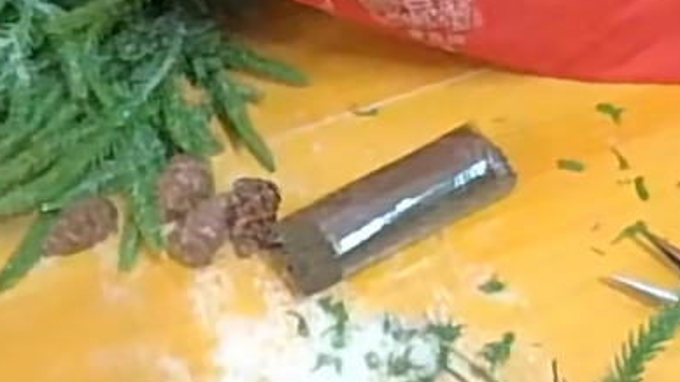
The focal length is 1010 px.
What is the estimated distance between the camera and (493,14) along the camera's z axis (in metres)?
0.449

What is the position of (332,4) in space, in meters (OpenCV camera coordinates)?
(-0.004, -0.085, 0.459)

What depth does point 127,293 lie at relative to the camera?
46.8 cm

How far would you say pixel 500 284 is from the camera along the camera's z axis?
17.64 inches

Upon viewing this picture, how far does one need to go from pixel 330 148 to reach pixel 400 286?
84 millimetres

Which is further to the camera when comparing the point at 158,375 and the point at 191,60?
the point at 191,60

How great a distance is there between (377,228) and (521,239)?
0.071 meters

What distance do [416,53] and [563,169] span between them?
104 millimetres

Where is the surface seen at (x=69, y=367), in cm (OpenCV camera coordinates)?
(-11.8, 7.7, 45.0)

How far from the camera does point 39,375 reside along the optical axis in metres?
0.449

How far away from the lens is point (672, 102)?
497 millimetres

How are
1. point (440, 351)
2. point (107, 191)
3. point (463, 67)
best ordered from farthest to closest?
point (463, 67) → point (107, 191) → point (440, 351)

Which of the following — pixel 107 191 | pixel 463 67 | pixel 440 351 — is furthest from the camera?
pixel 463 67

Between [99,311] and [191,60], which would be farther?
[191,60]

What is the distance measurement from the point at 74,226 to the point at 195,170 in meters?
0.061

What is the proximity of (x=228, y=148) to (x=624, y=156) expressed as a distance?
0.195 metres

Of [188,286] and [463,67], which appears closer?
[188,286]

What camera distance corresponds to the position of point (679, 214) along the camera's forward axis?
0.457 meters

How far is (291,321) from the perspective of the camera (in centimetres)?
44.8

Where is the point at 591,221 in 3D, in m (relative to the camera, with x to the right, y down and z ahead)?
(0.117, 0.014, 0.463)

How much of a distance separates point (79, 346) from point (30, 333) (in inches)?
0.97

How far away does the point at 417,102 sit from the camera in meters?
0.514

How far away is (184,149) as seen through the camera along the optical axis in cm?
46.6
